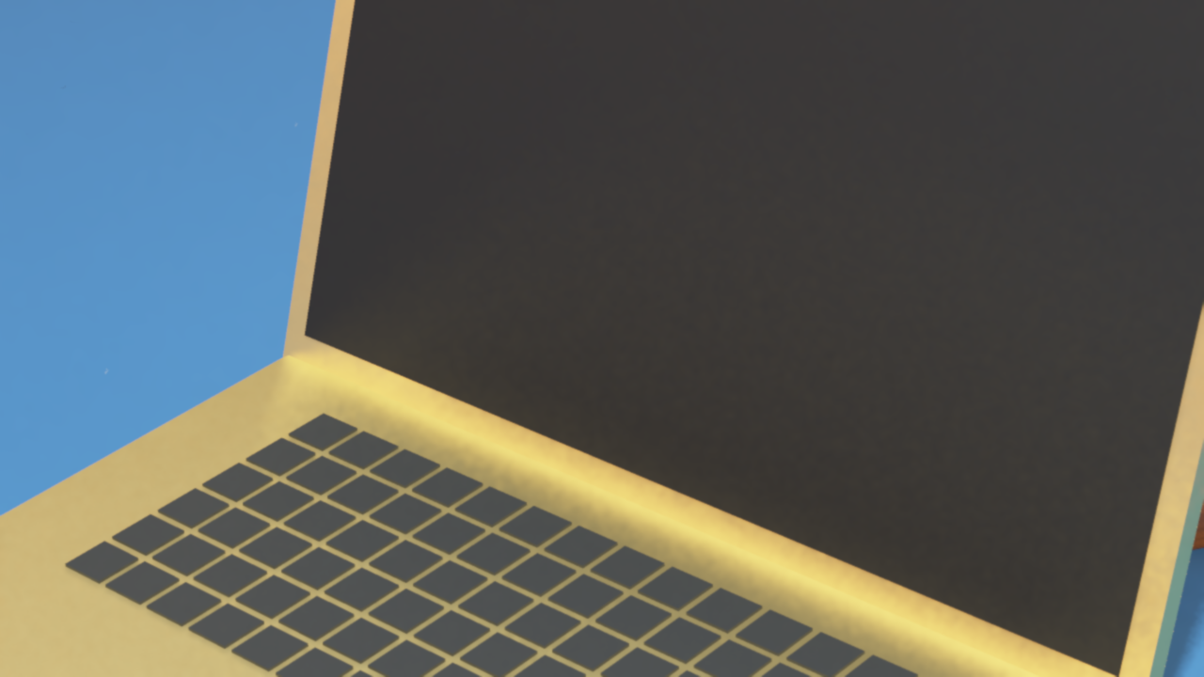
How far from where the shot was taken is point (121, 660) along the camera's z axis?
0.92 meters

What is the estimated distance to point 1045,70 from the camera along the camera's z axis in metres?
0.87

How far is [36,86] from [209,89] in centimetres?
7.5

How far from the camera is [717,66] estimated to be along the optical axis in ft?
3.10

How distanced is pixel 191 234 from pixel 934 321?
1.245ft

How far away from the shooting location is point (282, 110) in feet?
4.18

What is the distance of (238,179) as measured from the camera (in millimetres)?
1223

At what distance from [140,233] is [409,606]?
30.1 centimetres

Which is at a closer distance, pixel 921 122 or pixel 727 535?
pixel 921 122

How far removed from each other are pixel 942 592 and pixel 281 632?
195 mm

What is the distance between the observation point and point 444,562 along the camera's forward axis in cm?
95.9

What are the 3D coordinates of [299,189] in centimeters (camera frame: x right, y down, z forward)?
(-11.7, -5.8, 121.3)

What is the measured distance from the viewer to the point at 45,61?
4.370ft

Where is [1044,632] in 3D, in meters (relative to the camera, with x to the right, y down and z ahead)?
(0.125, 0.083, 0.887)

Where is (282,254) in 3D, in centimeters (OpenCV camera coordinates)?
(-11.9, -3.1, 116.7)

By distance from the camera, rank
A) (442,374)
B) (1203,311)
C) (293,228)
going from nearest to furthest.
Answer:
(1203,311), (442,374), (293,228)

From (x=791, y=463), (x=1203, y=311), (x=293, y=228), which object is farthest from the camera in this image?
(x=293, y=228)

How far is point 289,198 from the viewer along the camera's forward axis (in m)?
1.21

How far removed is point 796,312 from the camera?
0.93 meters

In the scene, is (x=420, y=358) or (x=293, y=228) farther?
(x=293, y=228)

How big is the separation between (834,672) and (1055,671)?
0.205 feet

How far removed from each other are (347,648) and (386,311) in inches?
6.23

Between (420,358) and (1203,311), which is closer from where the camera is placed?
(1203,311)
